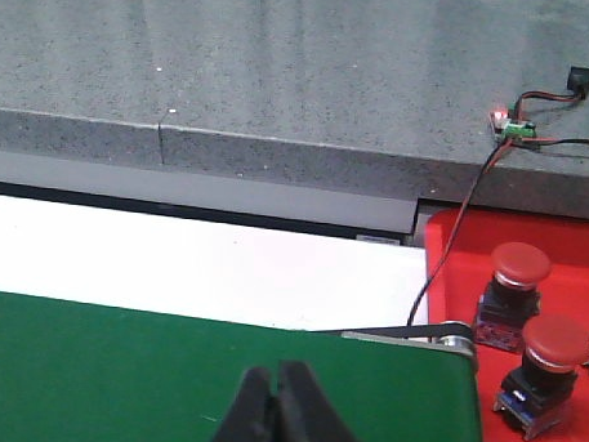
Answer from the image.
Operator: What's the depth to pixel x=331, y=202? Report lengths in meters.
Robot: 0.552m
Operator: Looking at this photo, is pixel x=499, y=428 or pixel x=561, y=102 farther from where the picture was taken?
Robot: pixel x=561, y=102
Operator: Need depth of pixel x=444, y=315 from the camera. Report lengths in meters.
Robot: 0.446m
Operator: What's the camera depth reading for pixel x=240, y=327? Report lengths in meters.
Robot: 0.377m
